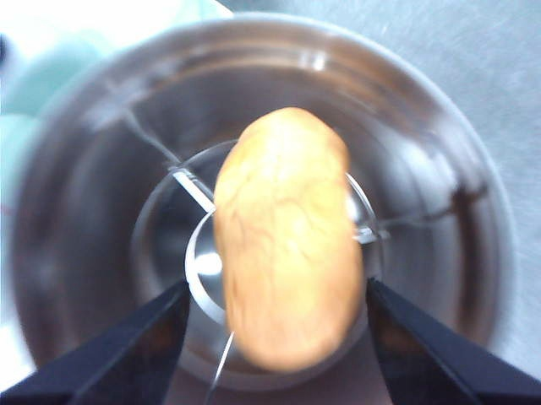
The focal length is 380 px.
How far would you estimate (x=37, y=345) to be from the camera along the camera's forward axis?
123 millimetres

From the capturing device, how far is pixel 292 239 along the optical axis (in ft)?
0.333

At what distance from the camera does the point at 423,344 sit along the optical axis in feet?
0.273

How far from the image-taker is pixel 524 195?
0.264 meters

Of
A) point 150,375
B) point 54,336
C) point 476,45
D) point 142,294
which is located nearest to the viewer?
point 150,375

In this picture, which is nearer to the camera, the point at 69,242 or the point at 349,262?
the point at 349,262

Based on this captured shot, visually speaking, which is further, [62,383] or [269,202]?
[269,202]

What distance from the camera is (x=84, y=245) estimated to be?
0.148 metres

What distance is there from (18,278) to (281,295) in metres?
0.087

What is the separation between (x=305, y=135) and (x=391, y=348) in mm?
65

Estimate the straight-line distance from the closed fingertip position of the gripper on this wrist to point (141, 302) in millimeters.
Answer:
80

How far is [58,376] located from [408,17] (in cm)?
28.3

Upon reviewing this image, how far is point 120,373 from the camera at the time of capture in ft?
0.262

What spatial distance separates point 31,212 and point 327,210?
9.5 centimetres

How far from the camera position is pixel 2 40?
0.130 m

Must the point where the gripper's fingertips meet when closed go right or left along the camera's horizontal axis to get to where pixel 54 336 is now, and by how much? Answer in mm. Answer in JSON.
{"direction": "left", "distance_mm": 76}

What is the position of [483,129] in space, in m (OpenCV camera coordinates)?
(0.142, -0.050, 0.263)

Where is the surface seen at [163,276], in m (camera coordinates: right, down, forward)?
(-0.054, 0.036, 0.182)

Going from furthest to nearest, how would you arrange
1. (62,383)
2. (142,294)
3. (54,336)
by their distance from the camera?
(142,294)
(54,336)
(62,383)

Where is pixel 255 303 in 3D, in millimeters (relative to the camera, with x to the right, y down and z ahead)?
(-6, 27, 100)

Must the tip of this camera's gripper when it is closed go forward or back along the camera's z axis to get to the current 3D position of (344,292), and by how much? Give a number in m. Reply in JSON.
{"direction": "back", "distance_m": 0.023}

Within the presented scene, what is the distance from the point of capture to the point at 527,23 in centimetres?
26.5

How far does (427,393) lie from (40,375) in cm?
7.9

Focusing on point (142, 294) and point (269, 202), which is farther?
point (142, 294)

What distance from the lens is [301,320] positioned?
0.318ft

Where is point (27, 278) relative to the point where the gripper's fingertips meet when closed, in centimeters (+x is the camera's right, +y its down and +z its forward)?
(-8.3, -0.4, 0.2)
